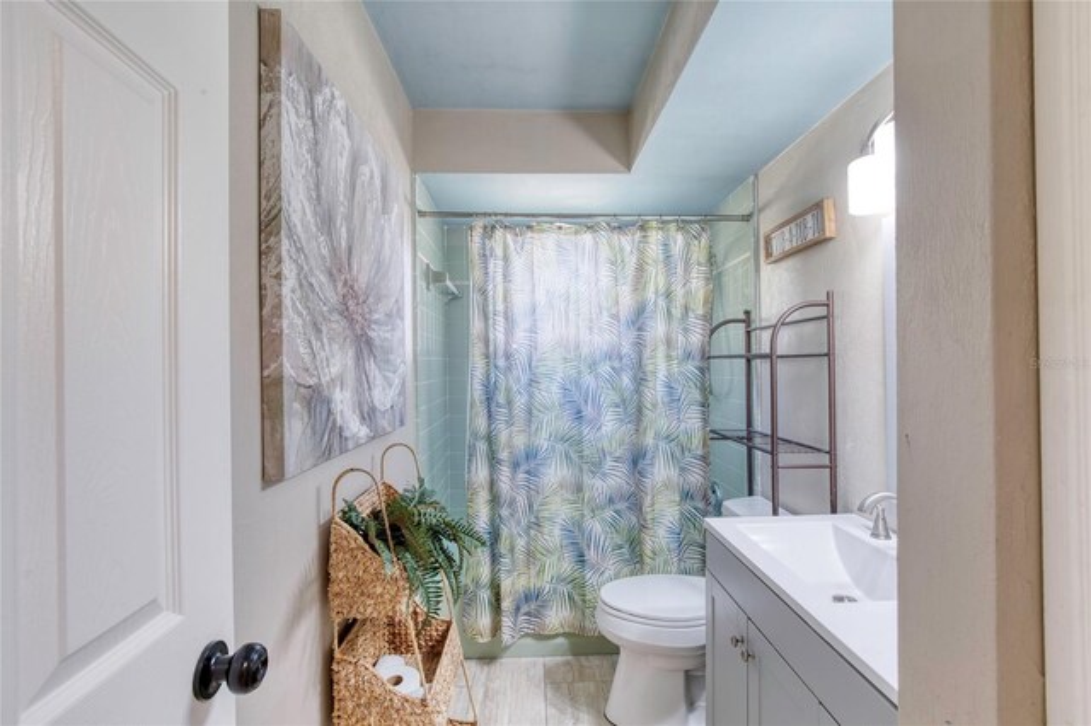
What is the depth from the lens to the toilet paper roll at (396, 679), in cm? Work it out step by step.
Edge pixels: (378, 676), (419, 676)
Real size across the line of sight ≈ 9.3 cm
Apparent size = 419 - 378 = 41 px
Focal length ≈ 500 px
Depth = focal length * real size / apparent size = 500 * 9.3 / 41 = 113.4 cm
